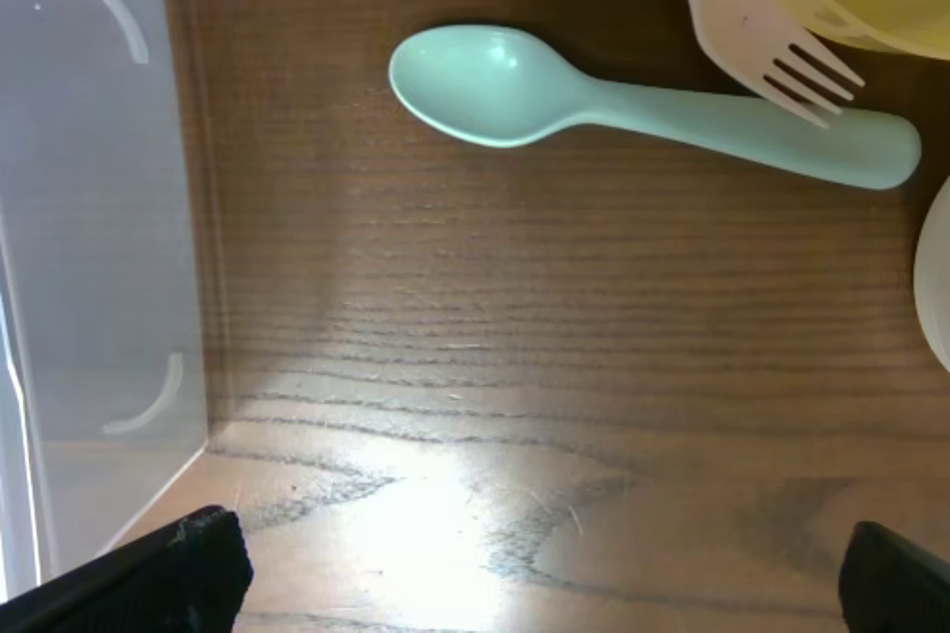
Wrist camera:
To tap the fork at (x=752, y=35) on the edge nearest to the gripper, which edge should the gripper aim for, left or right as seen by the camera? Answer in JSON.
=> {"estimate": "left"}
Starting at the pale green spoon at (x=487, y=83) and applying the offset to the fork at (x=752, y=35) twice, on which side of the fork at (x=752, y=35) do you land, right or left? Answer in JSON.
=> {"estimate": "right"}
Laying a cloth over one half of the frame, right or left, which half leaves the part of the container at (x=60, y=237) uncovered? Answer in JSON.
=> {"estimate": "right"}
